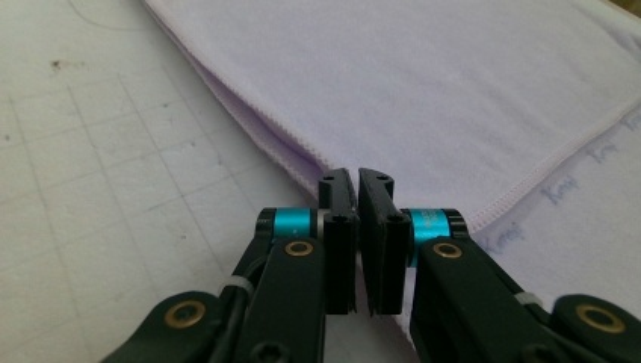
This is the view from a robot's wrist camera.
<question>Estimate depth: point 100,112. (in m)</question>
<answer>roughly 0.135 m</answer>
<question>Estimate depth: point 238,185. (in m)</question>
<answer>roughly 0.129 m</answer>
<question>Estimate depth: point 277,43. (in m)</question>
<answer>roughly 0.188 m</answer>
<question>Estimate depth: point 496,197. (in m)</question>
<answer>roughly 0.155 m</answer>
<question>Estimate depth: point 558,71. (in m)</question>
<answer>roughly 0.241 m</answer>
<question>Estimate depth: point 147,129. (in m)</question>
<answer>roughly 0.135 m</answer>
